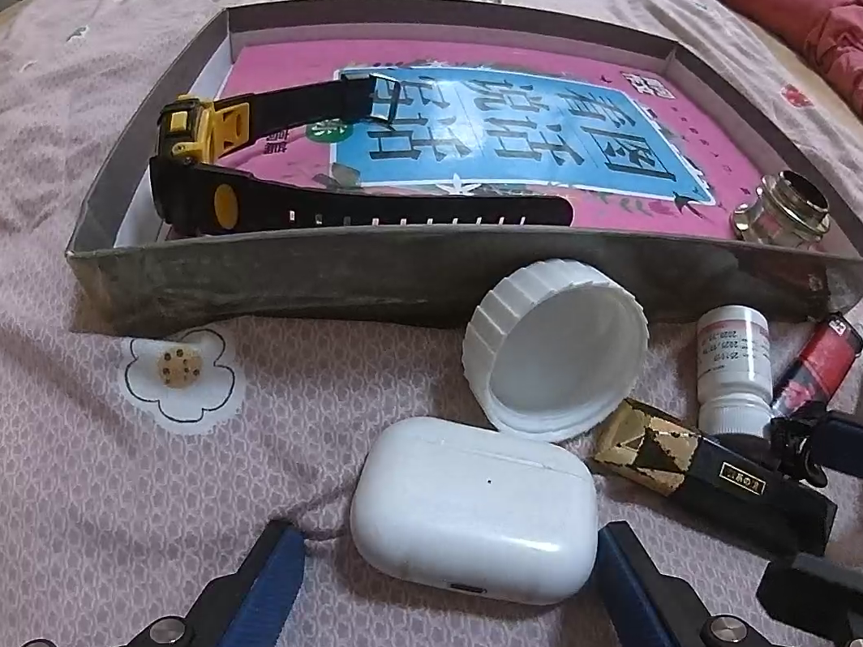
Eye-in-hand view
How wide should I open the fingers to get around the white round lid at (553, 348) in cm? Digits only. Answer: 4.7
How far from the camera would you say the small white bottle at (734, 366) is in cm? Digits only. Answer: 14.1
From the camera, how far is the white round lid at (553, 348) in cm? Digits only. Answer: 12.4
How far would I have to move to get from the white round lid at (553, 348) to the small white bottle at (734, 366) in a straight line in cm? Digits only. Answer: 6.6
